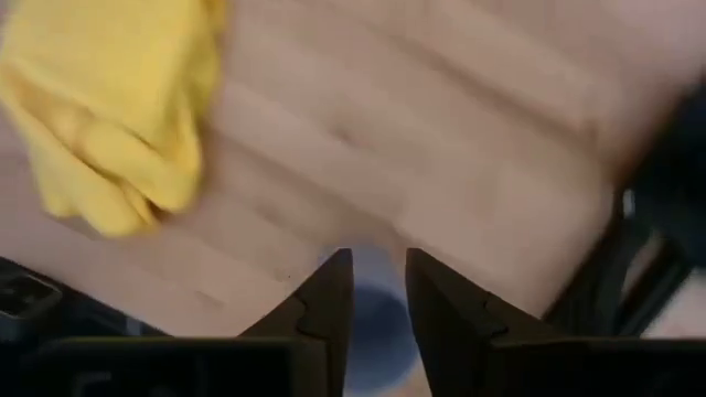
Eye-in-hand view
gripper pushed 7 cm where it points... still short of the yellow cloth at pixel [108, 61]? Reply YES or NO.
YES
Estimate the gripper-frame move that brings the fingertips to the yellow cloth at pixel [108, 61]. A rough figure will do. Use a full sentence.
Move 18 cm to the left, 6 cm up and 18 cm forward.
